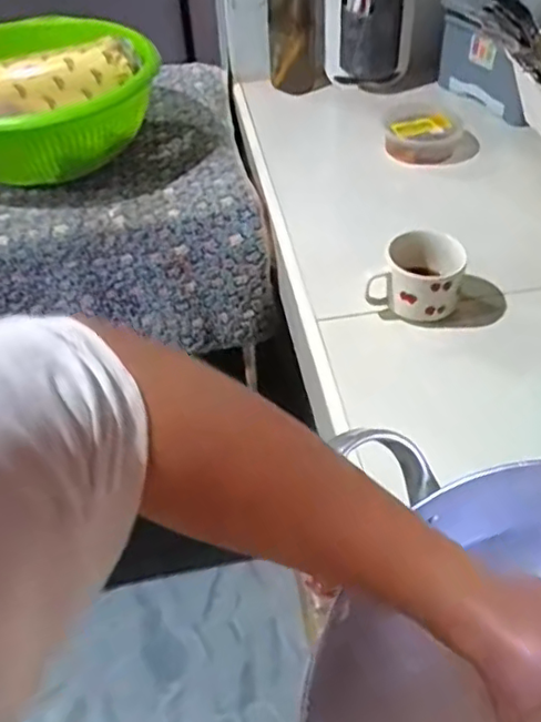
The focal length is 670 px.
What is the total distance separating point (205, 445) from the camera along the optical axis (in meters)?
0.266

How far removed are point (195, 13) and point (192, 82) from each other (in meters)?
1.020

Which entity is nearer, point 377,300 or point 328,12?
point 377,300

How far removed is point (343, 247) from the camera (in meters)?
0.939

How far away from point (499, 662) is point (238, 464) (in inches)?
6.06

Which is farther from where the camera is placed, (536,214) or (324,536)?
(536,214)

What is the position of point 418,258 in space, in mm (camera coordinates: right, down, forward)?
(161, -109, 713)

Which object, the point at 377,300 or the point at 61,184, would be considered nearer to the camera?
the point at 377,300

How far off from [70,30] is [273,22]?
0.321 meters

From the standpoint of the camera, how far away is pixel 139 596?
1.446 meters

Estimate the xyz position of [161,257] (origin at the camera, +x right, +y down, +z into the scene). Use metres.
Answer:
(-0.138, -0.131, 0.881)

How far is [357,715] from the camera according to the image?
36.7 centimetres

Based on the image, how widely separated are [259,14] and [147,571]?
1.110 metres

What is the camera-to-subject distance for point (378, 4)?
1.012 m

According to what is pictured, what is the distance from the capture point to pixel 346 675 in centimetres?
37.5

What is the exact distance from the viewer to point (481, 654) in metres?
0.295

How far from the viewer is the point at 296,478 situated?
28.1 cm

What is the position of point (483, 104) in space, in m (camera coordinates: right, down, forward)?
(0.356, -0.424, 1.095)

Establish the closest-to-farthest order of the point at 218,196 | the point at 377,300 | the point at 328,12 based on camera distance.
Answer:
the point at 377,300 < the point at 218,196 < the point at 328,12

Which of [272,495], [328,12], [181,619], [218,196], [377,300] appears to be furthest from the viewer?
[181,619]

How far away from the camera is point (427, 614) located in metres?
0.298

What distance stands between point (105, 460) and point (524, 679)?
0.213 m

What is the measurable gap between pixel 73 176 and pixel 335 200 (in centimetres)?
36.2
